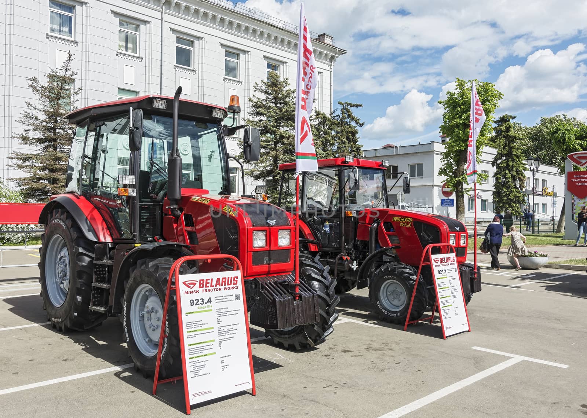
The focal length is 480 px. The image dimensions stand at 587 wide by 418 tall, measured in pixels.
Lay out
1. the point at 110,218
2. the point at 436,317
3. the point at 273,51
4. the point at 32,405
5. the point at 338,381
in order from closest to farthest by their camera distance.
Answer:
the point at 32,405 → the point at 338,381 → the point at 110,218 → the point at 436,317 → the point at 273,51

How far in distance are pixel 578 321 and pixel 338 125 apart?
25652mm

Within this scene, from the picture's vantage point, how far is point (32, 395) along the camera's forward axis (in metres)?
4.16

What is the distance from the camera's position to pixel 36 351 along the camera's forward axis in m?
5.48

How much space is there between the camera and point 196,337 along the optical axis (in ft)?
13.1

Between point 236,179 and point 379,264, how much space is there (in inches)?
612

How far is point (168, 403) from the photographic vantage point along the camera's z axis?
4.02 meters

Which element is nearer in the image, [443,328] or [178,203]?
[178,203]

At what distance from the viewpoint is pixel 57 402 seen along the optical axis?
4008mm

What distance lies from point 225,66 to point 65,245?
927 inches

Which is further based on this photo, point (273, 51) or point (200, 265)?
point (273, 51)

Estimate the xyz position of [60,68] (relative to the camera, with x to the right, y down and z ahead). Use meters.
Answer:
(-10.55, -6.39, 21.81)

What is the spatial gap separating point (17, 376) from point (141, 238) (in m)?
1.83

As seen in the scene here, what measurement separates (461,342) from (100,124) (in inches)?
216

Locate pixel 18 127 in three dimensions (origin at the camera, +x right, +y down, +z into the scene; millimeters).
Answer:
(-11915, -3542, 20891)

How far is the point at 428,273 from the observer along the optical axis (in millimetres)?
7371

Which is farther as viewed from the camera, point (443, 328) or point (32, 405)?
point (443, 328)

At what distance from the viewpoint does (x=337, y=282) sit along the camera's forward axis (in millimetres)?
9156

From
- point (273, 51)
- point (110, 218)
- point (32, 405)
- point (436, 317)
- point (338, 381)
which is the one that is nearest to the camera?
point (32, 405)

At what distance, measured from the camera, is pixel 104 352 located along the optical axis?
5500 millimetres

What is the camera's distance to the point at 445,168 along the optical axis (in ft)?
78.9

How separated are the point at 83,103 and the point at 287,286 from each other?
69.1ft

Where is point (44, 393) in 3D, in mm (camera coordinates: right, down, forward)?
(-2179, 1617, 4215)
